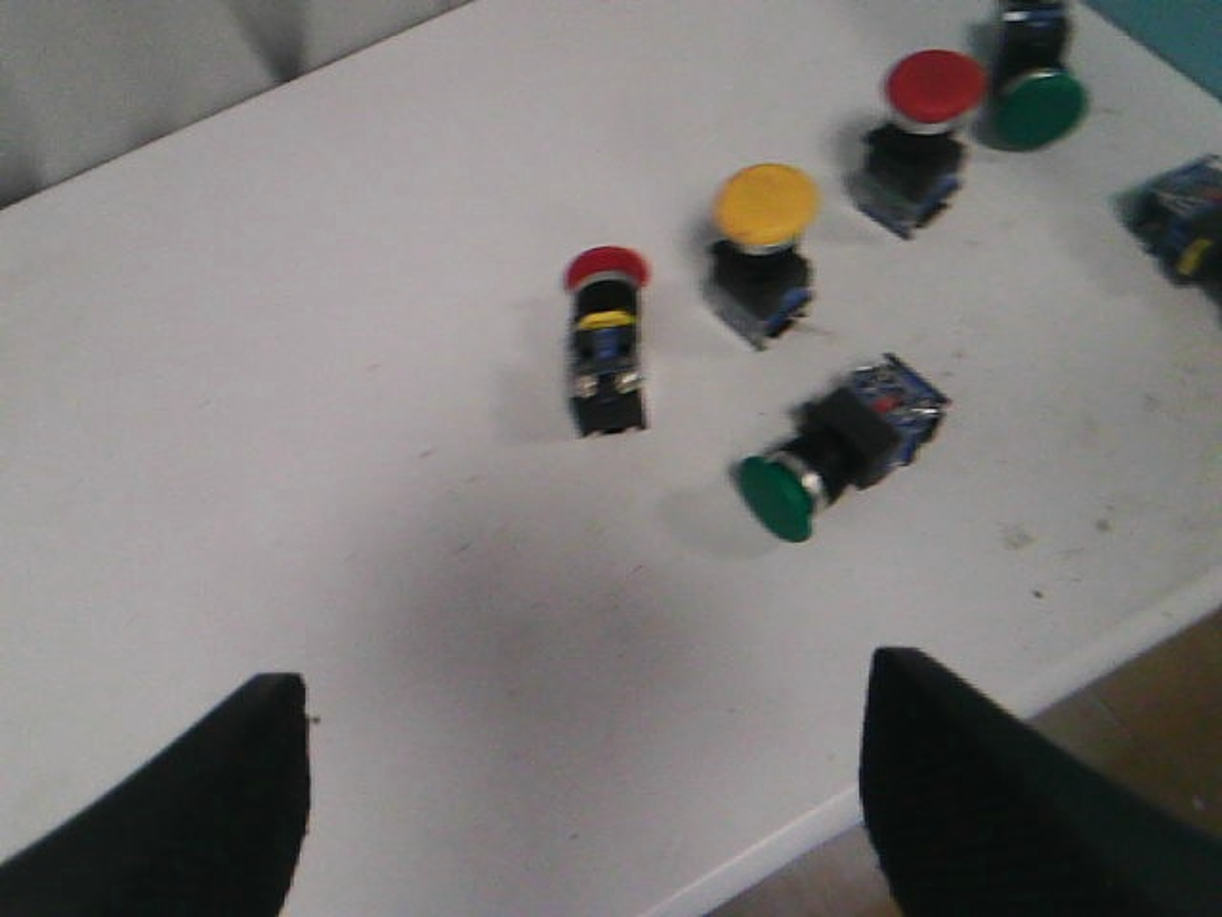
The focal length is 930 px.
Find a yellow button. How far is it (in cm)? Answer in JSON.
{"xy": [766, 205], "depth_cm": 36.4}
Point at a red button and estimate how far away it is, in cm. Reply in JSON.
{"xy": [936, 86], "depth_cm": 38.6}
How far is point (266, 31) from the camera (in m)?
0.48
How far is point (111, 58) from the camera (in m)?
0.45
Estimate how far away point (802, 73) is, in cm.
47.6
